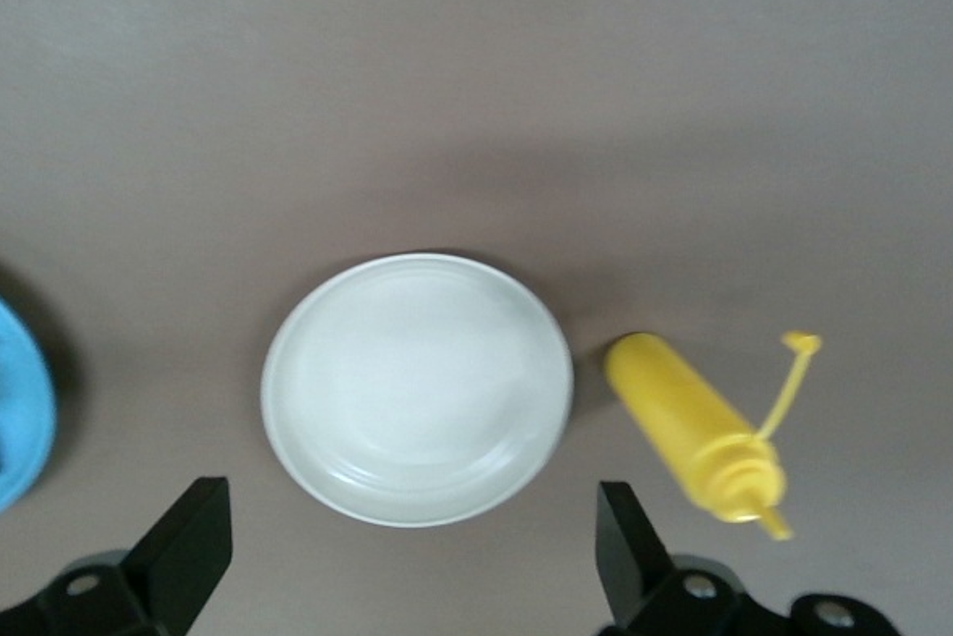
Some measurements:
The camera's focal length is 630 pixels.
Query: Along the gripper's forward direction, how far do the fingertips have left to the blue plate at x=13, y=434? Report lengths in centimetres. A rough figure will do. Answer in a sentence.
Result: In the pointing direction, the distance still to close between the jaws and the blue plate at x=13, y=434 is 23 centimeters.
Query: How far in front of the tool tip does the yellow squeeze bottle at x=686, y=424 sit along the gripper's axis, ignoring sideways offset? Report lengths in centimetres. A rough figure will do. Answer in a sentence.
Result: Moving straight along its axis, the tool tip reaches the level of the yellow squeeze bottle at x=686, y=424 after 16 centimeters.
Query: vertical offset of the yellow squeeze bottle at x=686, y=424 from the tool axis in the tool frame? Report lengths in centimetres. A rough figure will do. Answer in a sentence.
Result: The gripper's vertical error to the yellow squeeze bottle at x=686, y=424, expressed in its own frame, is 4 centimeters down.
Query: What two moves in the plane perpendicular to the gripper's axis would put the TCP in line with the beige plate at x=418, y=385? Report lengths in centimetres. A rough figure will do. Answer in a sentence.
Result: The alignment correction needed for the beige plate at x=418, y=385 in gripper coordinates is 2 centimeters left and 5 centimeters down.
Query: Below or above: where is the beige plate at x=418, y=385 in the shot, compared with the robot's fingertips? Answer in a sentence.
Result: In the shot, the beige plate at x=418, y=385 is above the robot's fingertips.
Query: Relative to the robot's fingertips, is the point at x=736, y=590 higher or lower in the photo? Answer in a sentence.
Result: In the photo, the point at x=736, y=590 appears lower than the robot's fingertips.
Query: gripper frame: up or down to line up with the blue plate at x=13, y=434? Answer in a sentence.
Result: For pointing at the blue plate at x=13, y=434, the required vertical shift in gripper coordinates is down.
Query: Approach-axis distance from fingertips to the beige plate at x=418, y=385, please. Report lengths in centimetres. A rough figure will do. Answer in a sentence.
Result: The forward offset of the beige plate at x=418, y=385 from the gripper's fingertips along the gripper's pointing direction is 26 centimeters.
